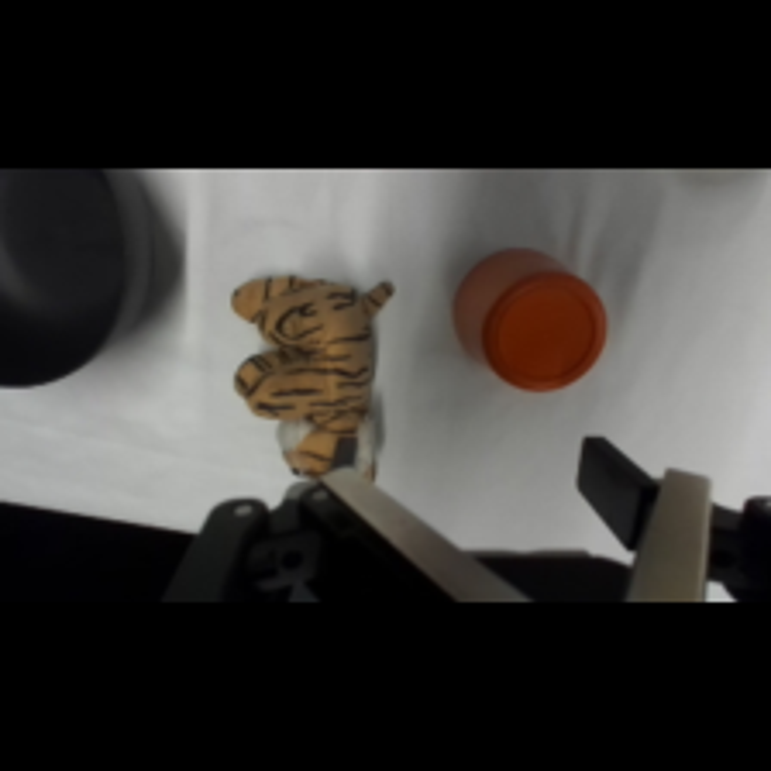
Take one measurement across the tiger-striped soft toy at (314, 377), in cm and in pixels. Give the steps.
Actual span ≈ 8.0 cm
Edges: (240, 372), (370, 382)
Span in the image = √((370 - 240)² + (382 - 372)²) = 130 px
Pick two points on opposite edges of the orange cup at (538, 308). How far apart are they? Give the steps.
Actual span ≈ 5.3 cm
Edges: (493, 368), (567, 272)
Span in the image = √((567 - 493)² + (368 - 272)²) = 121 px
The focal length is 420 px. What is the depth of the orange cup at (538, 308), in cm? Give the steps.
Distance = focal length · actual span / span in the image = 420 · 5.3 / 121 = 18.4 cm
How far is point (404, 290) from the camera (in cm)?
27.5
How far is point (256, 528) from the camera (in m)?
0.097
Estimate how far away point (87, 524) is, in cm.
35.7
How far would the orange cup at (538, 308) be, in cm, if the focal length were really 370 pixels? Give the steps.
Distance = focal length · actual span / span in the image = 370 · 5.3 / 121 = 16.2 cm
